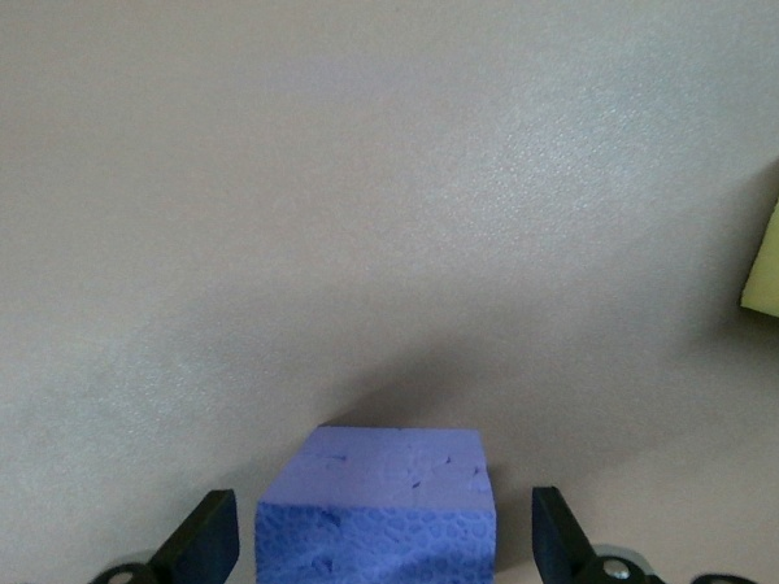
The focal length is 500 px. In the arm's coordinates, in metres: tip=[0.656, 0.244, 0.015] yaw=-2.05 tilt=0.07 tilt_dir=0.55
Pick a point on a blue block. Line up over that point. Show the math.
Blue block: pixel (377, 522)
Spot straight below the gripper: (385, 496)
Offset right in the picture ≈ 0.003 m
Offset up in the picture ≈ 0.013 m (as if seen from straight overhead; perspective puts the point's pixel below the landing spot)
Picture right, in the arm's axes = (cos(yaw), sin(yaw)) = (cos(-2.05), sin(-2.05)) = (-0.461, -0.887)
Picture up, in the arm's axes = (-sin(yaw), cos(yaw)) = (0.887, -0.461)
Move = offset right · picture right + offset up · picture up = 0.003 · (-0.461, -0.887) + 0.013 · (0.887, -0.461) = (0.010, -0.009) m
New position = tip + move = (0.656, 0.244) + (0.010, -0.009) = (0.666, 0.235) m
Length of the move = √(0.010² + (-0.009)²) = 0.013 m
Lined up before the move (within 0.02 m)? 0.013 < 0.02, so yes
